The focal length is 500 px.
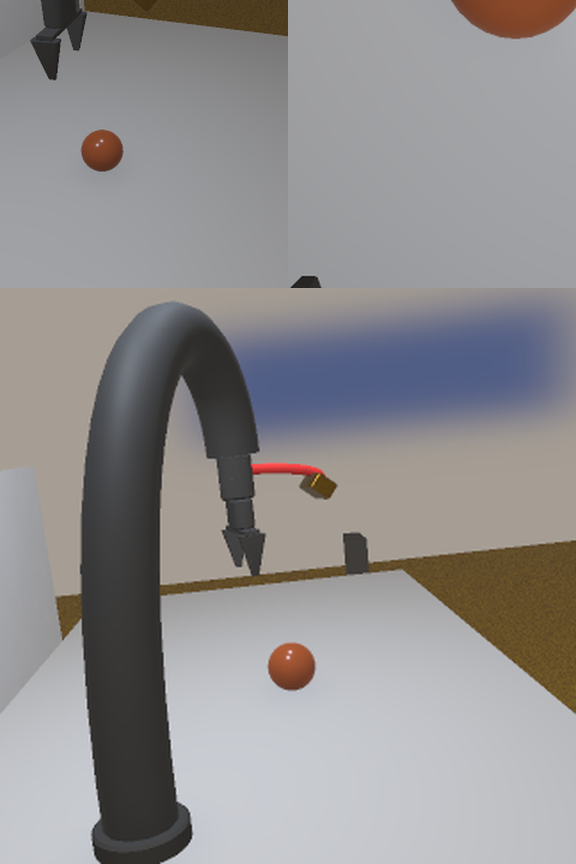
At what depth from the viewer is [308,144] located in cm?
32.5

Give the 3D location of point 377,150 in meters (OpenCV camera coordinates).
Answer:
(-0.033, 0.005, 0.323)

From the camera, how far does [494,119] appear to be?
0.999 ft

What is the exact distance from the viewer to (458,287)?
38.9 centimetres

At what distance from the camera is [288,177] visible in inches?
13.37

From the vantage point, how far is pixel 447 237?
1.182 ft

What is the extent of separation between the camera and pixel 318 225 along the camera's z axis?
1.185 feet

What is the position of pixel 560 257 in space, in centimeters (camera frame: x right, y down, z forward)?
(9.6, 8.5, 36.5)

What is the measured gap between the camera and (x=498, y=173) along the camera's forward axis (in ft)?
1.070

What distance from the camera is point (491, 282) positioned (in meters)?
0.384

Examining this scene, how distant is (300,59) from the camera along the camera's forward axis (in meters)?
0.294
